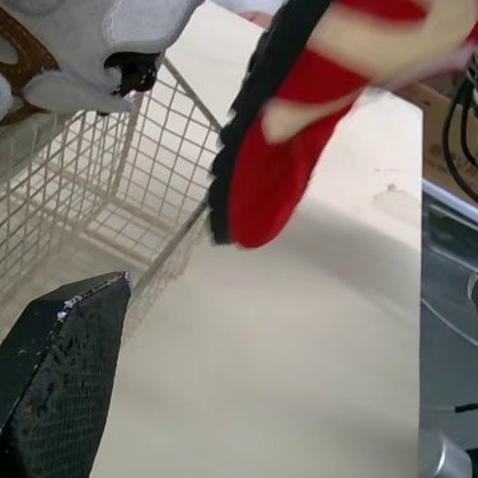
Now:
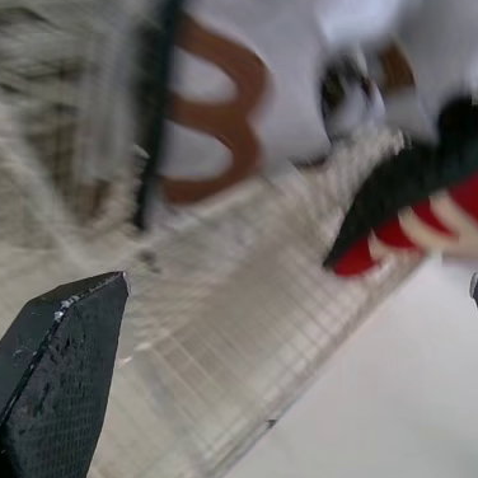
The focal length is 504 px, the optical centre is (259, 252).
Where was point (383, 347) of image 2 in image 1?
[186, 339]
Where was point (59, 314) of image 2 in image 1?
on the gripper
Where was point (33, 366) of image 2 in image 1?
on the gripper
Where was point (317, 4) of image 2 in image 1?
out of view
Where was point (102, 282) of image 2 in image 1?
on the gripper
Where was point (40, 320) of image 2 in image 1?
on the gripper
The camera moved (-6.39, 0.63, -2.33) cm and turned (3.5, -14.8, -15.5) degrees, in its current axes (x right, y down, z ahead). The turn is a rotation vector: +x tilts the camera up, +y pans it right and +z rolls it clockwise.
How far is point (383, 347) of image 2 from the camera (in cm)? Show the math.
In image 1: (186, 339)
Lens distortion: small
Without the rotation = (186, 339) rotated by (-3.5, 14.8, 15.5) degrees = (290, 365)
Shift in x = 290 − 383 = -93 px
Pixels from centre = 290 − 259 = 31 px
Depth = (focal length × move right − pixels from centre × move ahead) ÷ shift = (504 × (-6.39) − 31 × (-2.33)) ÷ (-93) = (-3220.56 − (-72.23)) ÷ (-93) = -3148.33 ÷ (-93) = 33.9 cm
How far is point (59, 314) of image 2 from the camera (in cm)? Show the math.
In image 1: it moves with the camera, so can't triangulate
Depth ≈ 7.2 cm
